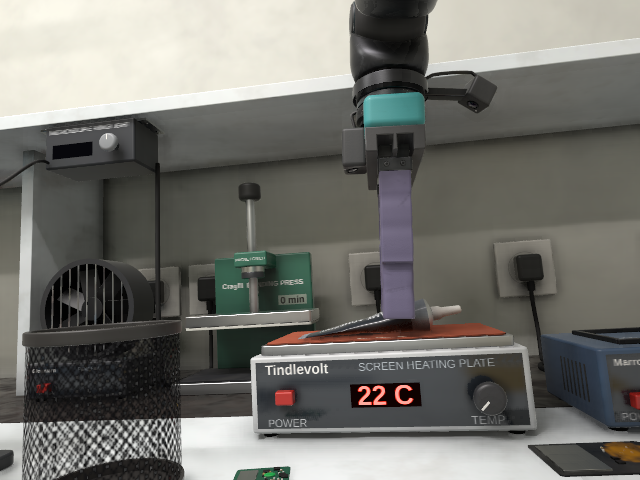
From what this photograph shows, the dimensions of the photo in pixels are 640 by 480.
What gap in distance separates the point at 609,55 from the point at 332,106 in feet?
0.998

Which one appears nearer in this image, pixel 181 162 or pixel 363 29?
pixel 363 29

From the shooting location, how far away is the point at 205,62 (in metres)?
0.771

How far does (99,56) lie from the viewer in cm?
80.1

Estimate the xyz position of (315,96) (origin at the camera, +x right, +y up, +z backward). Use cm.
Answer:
(-0.5, 16.9, -50.3)

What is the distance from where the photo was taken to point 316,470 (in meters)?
0.266

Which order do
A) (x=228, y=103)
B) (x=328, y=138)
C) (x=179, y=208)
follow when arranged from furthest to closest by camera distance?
(x=179, y=208), (x=328, y=138), (x=228, y=103)

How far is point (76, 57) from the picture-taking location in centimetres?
80.8

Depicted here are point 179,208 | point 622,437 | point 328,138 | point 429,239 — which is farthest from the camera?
point 179,208

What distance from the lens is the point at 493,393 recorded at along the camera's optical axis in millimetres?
293

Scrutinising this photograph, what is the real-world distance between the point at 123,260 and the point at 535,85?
2.234 ft

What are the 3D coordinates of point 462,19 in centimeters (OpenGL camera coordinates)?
(24.0, 37.1, -71.9)

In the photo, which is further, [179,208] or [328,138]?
[179,208]

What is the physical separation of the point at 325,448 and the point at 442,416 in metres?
0.088

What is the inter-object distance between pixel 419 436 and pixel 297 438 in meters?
0.092

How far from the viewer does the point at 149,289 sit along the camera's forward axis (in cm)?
58.5

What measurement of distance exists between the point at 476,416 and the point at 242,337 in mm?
364

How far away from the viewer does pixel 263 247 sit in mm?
716

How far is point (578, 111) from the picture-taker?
597mm

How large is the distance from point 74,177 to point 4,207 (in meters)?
0.336

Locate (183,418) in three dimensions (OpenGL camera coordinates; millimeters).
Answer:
(-130, -170, -407)

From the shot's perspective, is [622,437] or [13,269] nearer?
[622,437]

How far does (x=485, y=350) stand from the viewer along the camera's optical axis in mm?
313
